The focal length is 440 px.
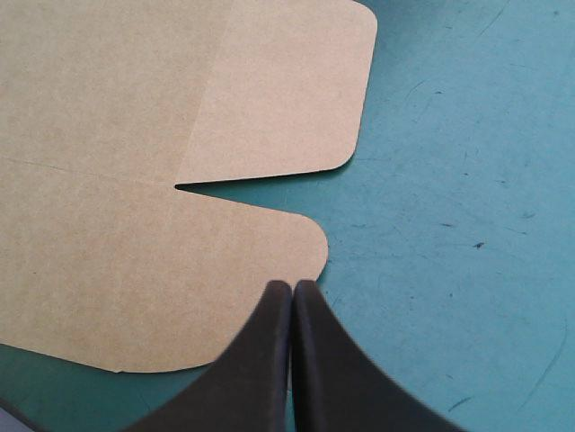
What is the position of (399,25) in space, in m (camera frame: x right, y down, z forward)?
(0.076, -0.114, 0.302)

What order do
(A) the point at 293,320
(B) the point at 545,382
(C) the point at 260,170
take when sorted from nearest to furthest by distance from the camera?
(A) the point at 293,320
(B) the point at 545,382
(C) the point at 260,170

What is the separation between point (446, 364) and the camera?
21.3cm

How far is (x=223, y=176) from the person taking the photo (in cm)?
25.9

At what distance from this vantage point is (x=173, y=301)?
0.754 ft

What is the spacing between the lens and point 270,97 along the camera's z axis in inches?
11.12

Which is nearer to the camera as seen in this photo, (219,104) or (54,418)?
(54,418)

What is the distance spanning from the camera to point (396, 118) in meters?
0.272

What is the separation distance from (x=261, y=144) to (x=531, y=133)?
0.159 m

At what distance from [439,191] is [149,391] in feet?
0.600

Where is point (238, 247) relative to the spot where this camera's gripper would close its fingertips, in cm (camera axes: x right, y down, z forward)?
(-2.7, -0.3, 11.9)

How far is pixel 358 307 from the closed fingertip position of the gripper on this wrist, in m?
0.111

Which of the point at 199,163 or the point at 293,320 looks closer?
the point at 293,320

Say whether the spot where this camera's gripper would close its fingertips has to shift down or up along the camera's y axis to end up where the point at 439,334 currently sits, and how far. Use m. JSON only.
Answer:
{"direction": "down", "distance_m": 0.036}

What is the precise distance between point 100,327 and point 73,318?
0.051ft

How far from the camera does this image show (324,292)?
9.01 inches

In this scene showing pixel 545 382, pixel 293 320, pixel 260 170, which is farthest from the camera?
pixel 260 170

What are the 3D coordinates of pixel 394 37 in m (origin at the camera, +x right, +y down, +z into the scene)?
(0.072, -0.105, 0.298)

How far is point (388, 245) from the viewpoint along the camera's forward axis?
0.238 metres

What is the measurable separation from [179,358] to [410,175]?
6.21 inches

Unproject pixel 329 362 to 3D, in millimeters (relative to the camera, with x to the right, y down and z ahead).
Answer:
(8, 30, 80)

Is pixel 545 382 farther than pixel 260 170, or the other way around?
pixel 260 170

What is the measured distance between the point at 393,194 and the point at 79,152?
0.617 ft

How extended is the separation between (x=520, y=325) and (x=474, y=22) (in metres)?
0.197

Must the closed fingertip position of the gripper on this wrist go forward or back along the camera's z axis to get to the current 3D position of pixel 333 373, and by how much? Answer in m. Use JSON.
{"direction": "back", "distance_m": 0.046}

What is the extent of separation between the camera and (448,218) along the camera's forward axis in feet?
0.799

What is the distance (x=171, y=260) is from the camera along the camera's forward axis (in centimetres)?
23.9
